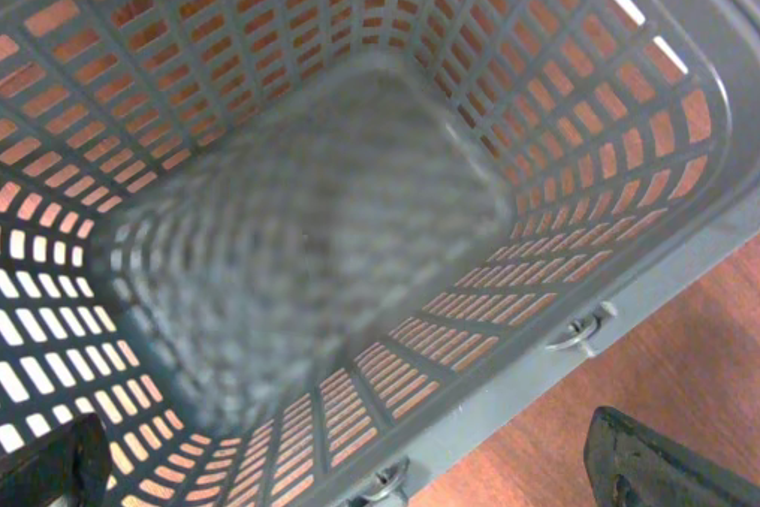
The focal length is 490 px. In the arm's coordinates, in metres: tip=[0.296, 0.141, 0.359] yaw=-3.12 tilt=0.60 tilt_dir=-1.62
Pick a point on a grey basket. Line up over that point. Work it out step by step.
Grey basket: pixel (638, 100)
Where the gripper would land: (330, 357)
Error right in the image ≈ 0.175 m
Error up in the image ≈ 0.157 m
Image right, in the arm's axes = (cos(yaw), sin(yaw)) = (cos(-3.12), sin(-3.12)) = (-1.000, -0.022)
Image up, in the arm's axes = (-sin(yaw), cos(yaw)) = (0.022, -1.000)
Move = error right × image right + error up × image up = 0.175 × (-1.000, -0.022) + 0.157 × (0.022, -1.000) = (-0.172, -0.161) m
Target = tip + move = (0.296, 0.141) + (-0.172, -0.161) = (0.124, -0.020) m
Length of the move = √((-0.172)² + (-0.161)²) = 0.236 m
Lined up before the move (within 0.02 m)? 0.236 ≥ 0.02, so no
